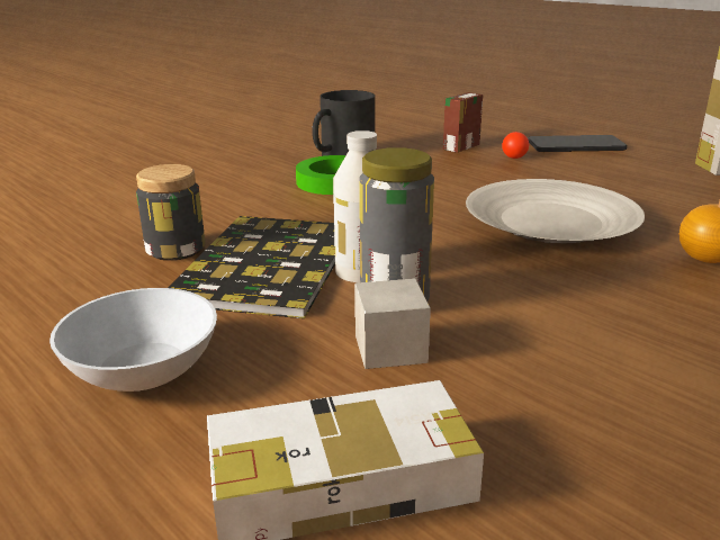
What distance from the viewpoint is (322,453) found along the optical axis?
0.43 metres

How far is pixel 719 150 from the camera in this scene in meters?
1.03

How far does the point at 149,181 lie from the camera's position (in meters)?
0.75

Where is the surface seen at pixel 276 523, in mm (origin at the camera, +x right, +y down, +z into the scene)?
(-50, 152, 415)

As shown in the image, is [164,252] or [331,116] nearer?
[164,252]

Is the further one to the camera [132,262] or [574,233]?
[574,233]

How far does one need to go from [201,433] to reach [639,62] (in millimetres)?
1850

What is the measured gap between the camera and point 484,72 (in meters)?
1.84

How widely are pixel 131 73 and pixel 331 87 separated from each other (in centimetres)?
58.6

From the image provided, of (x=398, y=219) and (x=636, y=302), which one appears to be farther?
(x=636, y=302)

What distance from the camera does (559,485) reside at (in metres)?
0.46

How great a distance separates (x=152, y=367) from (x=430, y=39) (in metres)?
2.12

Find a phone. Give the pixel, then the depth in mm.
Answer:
(576, 143), 1182 mm

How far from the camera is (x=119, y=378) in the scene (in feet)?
1.71

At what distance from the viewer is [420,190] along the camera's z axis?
0.62 m

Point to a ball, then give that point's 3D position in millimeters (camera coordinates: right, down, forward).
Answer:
[515, 145], at (249, -199, 1106)

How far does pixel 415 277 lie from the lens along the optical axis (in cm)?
65.4

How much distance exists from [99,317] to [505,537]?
1.274ft

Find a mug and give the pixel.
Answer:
(342, 119)

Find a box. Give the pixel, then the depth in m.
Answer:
[462, 122], 1.150 m

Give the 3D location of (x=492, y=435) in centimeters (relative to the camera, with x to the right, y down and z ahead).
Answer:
(9.7, 12.2, 50.8)
